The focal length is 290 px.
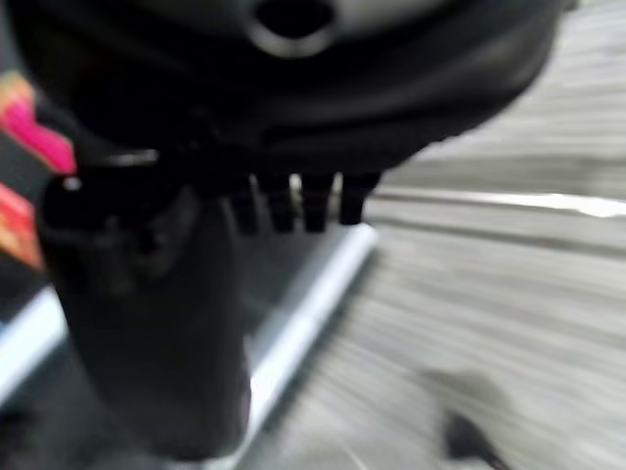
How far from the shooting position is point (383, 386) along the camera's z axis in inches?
25.08

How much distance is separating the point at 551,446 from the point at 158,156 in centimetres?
65.7

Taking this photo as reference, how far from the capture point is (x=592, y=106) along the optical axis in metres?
0.784

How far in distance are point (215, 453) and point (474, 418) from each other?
565 mm

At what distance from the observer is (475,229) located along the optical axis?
0.750 meters

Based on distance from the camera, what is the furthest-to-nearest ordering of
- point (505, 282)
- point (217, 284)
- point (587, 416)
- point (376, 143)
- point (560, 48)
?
point (560, 48) → point (505, 282) → point (587, 416) → point (217, 284) → point (376, 143)

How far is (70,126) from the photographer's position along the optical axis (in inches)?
2.41

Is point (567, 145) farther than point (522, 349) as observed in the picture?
Yes

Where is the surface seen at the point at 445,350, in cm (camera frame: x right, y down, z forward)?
(28.0, 22.0, 61.6)

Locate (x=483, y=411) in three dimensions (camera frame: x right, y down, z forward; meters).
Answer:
(0.306, 0.297, 0.523)

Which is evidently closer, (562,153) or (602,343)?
(602,343)

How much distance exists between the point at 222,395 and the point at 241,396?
0.013 m

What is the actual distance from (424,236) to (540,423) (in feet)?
1.551

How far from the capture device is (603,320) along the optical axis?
51.1cm

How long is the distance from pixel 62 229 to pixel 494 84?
8.6 centimetres

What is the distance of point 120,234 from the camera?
0.202 ft

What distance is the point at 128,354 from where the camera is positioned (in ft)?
0.252

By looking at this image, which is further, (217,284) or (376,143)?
(217,284)

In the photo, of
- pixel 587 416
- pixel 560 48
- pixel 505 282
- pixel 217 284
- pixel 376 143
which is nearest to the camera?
pixel 376 143

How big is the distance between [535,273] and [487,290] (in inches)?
3.79

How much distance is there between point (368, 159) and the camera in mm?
66

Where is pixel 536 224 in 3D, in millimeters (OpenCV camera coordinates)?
(514, -45, 674)

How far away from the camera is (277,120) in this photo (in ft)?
0.170
